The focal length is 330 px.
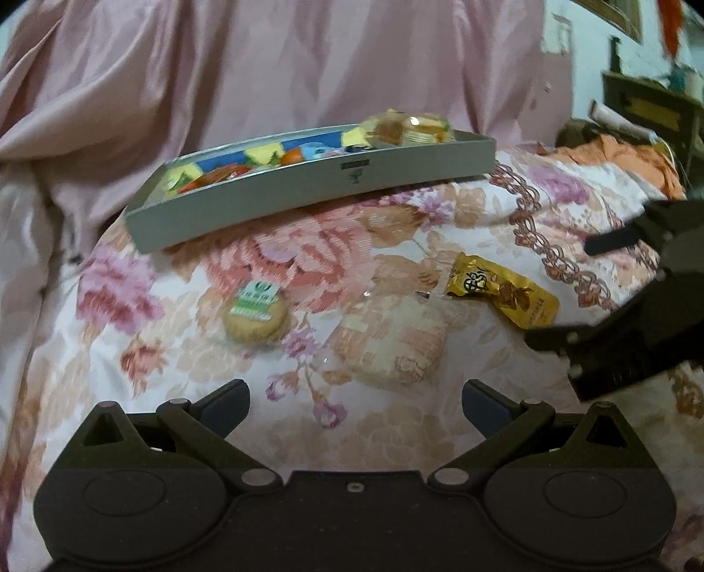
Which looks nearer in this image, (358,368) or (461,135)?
(358,368)

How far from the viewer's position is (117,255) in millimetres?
248

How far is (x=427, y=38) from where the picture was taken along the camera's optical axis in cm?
47.7

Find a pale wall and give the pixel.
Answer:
(585, 57)

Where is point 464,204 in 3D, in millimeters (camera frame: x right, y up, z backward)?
(106, 97, -301)

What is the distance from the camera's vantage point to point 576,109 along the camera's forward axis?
0.74 meters

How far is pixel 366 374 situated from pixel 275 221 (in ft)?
0.49

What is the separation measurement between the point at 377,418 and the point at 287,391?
0.06m

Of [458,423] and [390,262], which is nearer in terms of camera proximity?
[458,423]

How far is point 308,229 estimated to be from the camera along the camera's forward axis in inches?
10.93

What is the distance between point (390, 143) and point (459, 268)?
149 mm

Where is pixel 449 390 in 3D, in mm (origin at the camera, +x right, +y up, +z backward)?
(61, -56, -203)

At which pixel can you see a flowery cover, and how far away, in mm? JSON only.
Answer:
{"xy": [396, 247], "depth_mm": 304}

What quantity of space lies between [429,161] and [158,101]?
0.36 meters

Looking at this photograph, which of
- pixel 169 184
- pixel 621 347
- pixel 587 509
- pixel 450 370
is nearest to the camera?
pixel 587 509

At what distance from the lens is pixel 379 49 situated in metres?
0.45

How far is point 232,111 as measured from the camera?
0.46m

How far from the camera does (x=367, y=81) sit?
492 mm

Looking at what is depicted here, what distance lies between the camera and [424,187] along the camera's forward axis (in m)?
0.30
